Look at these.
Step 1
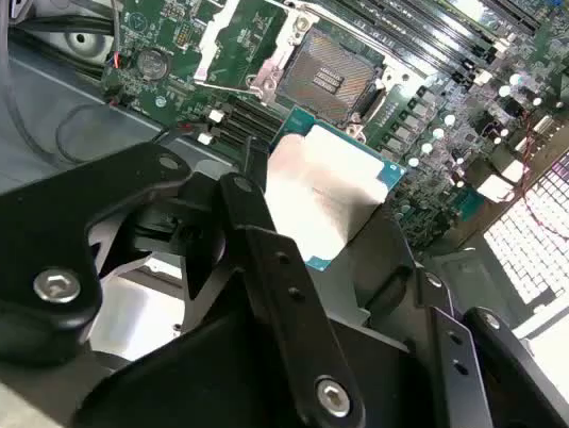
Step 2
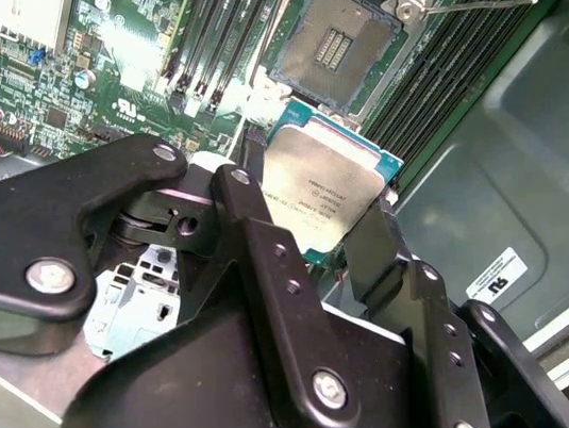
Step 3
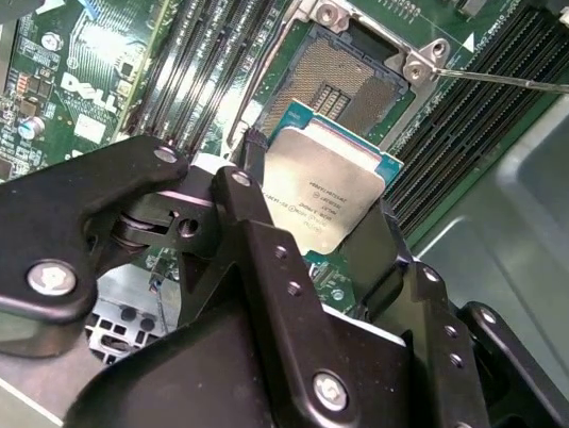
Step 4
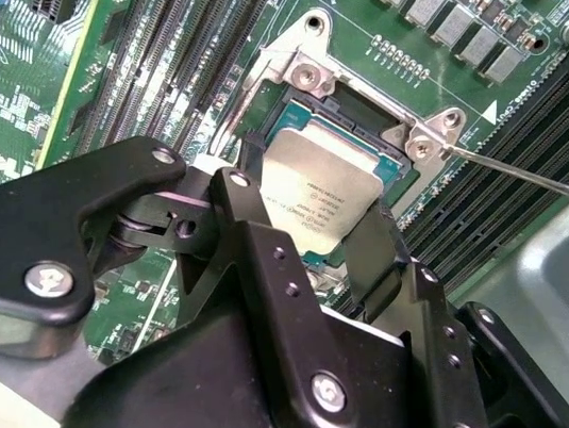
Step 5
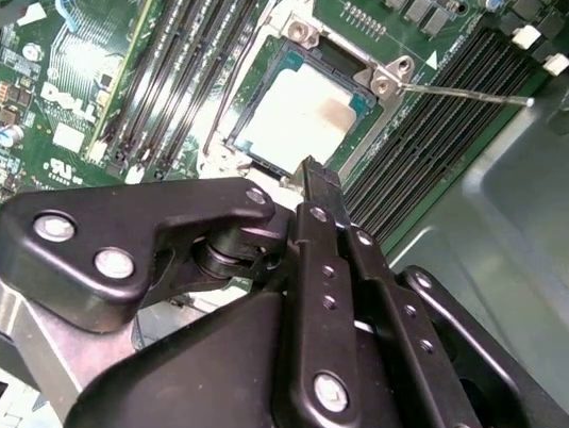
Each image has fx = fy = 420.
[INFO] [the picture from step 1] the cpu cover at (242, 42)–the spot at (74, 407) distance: 10.7 inches
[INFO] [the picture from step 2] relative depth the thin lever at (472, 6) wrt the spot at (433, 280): 2.5 inches
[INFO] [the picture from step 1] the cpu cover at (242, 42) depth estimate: 11.3 inches
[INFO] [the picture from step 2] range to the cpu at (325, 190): 5.8 inches
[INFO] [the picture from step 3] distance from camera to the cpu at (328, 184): 5.7 inches
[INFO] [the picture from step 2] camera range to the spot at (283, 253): 3.4 inches
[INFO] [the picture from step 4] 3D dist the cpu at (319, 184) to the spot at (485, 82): 2.5 inches
